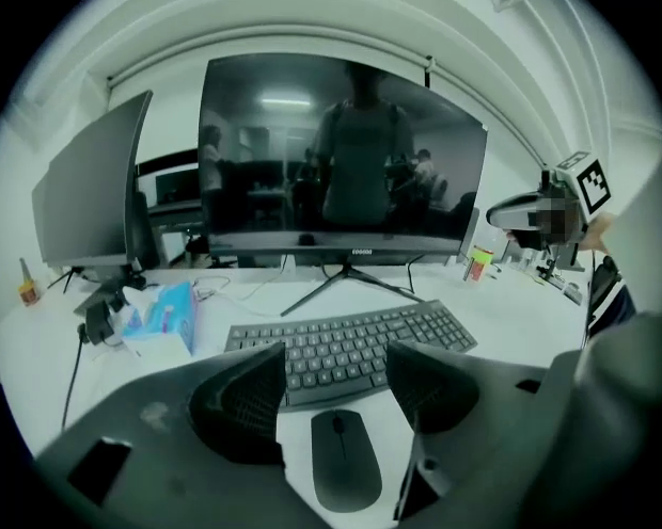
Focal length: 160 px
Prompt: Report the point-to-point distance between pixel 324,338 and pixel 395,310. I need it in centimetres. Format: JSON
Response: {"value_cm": 14.8}

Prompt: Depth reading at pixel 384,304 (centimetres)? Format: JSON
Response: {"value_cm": 34.1}

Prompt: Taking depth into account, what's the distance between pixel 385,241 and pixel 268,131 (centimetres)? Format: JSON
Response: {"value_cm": 29.7}

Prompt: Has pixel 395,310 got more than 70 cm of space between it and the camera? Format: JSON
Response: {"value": false}

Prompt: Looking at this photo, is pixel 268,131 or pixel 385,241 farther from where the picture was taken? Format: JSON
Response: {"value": "pixel 385,241"}

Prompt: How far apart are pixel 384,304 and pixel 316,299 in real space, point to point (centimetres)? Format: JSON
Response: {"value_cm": 15.2}

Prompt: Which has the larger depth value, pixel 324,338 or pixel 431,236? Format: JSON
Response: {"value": "pixel 431,236"}

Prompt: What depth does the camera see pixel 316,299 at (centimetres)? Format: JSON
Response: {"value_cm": 34.7}

